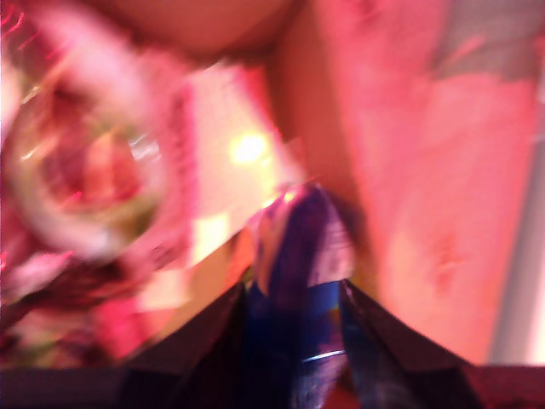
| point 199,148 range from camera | 192 mm |
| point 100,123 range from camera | 180 mm |
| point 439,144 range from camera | 236 mm |
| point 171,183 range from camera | 186 mm |
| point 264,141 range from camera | 202 mm |
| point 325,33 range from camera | 222 mm |
